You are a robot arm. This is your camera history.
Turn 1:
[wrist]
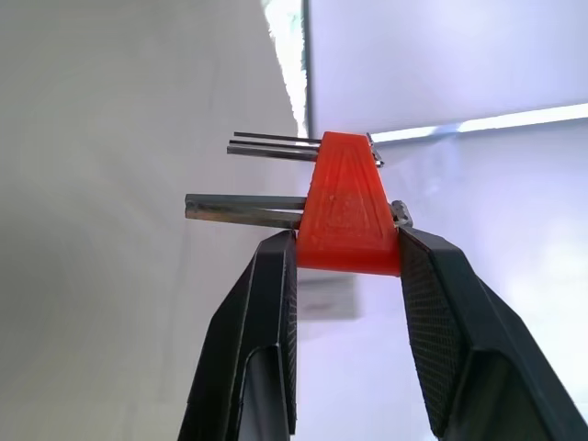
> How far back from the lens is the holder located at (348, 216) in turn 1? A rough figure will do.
102 millimeters
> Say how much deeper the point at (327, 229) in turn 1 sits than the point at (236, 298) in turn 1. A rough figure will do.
28 millimeters
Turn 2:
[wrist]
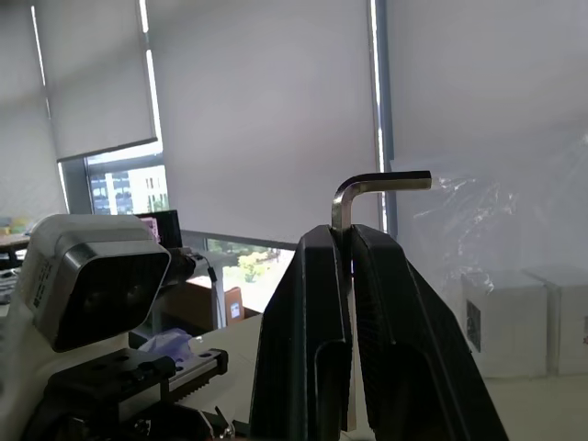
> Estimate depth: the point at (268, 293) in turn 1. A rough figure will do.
70 millimeters
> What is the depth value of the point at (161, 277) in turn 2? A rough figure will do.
160 millimeters
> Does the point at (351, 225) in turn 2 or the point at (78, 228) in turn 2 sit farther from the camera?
the point at (78, 228) in turn 2
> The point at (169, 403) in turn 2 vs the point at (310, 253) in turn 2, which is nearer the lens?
the point at (310, 253) in turn 2
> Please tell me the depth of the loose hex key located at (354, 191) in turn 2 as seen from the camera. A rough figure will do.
98 millimeters
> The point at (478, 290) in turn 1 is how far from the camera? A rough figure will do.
68 millimeters
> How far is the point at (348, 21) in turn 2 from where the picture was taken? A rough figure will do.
837 millimeters
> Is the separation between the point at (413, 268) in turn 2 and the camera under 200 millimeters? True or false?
true
